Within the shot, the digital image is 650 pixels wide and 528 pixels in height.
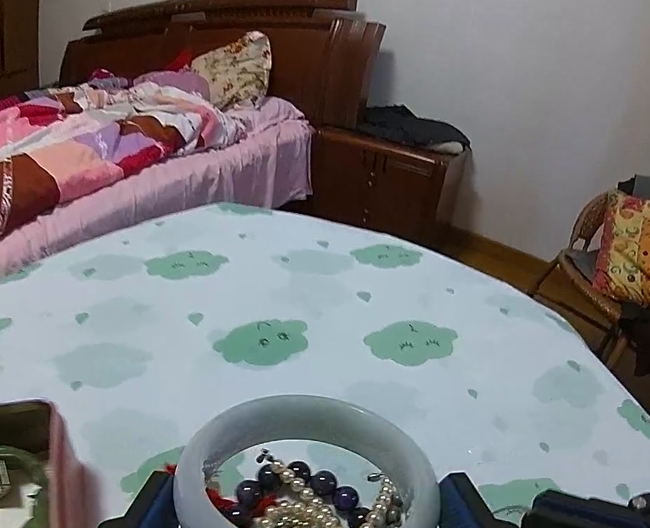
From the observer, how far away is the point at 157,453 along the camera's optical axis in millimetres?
201

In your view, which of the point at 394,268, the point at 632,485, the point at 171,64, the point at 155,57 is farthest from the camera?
the point at 155,57

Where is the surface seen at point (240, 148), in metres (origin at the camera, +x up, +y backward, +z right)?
(0.379, -1.346, -0.261)

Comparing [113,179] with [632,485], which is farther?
[113,179]

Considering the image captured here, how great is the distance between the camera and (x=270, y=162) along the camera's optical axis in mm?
1435

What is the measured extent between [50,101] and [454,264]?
1398 mm

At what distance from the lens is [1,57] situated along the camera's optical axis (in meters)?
2.285

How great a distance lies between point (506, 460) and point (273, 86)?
1.777 metres

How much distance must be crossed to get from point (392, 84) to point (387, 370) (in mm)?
1761

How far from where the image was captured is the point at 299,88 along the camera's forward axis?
1.700 meters

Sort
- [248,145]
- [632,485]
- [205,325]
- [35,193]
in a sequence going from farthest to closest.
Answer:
[248,145] → [35,193] → [205,325] → [632,485]

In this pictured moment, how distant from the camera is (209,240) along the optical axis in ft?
1.303

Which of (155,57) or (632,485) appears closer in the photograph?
(632,485)

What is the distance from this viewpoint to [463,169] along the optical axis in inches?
68.41

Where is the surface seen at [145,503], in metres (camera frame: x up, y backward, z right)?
(-0.054, -0.083, -0.042)

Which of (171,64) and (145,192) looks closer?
(145,192)

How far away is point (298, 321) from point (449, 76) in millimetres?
1689

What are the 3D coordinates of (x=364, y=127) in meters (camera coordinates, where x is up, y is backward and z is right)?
(0.542, -1.644, 0.153)

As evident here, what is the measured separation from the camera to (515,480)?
20.5 cm

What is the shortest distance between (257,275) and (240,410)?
239 mm

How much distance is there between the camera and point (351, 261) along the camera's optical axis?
392 mm

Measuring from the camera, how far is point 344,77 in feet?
5.356

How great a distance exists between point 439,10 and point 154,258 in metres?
1.735
